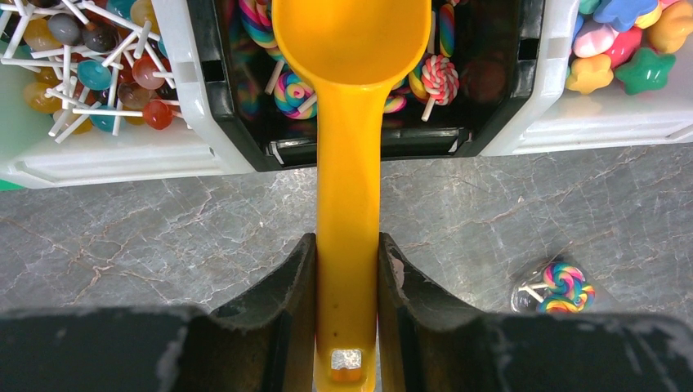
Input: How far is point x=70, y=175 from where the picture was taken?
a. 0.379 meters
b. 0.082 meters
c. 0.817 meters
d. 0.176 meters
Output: d.
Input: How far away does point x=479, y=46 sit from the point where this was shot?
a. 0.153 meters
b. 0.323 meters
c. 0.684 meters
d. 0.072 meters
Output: a.
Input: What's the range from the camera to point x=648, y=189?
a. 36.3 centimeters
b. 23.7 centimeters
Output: b.
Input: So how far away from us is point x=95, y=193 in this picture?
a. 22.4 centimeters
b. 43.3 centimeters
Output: a.
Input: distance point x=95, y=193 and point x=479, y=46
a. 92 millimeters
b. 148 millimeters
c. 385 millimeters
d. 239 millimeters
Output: d.
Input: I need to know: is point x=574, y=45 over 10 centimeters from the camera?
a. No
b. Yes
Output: b.
